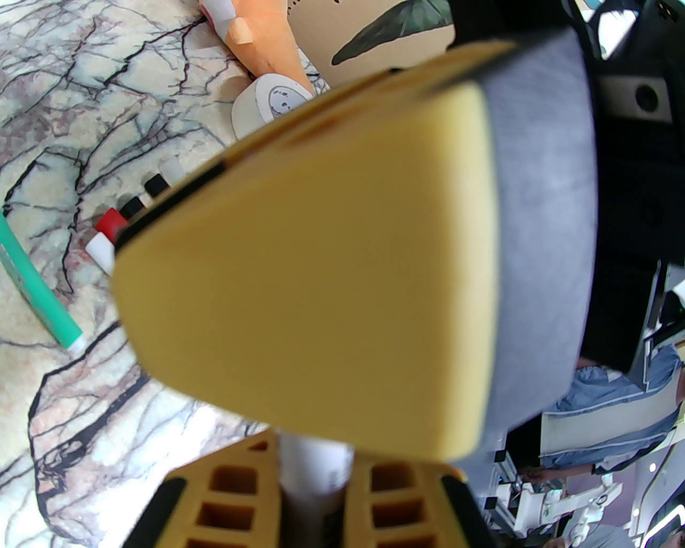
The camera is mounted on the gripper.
In this picture, how far from the camera is pixel (x=392, y=56)? [mm] No need to be exact. Say it as you would aloud. four hundred eighty-one millimetres
between pixel (x=340, y=469) and pixel (x=285, y=32) which is further from camera pixel (x=285, y=32)
So how far away from us is pixel (x=493, y=454) in this picture? [mm] No need to be exact. Say it as you would aloud. five hundred ninety-two millimetres
If I'm looking through this camera, how far away is pixel (x=194, y=129)? [mm] No need to be exact. Say it as you would aloud. two hundred eighty millimetres
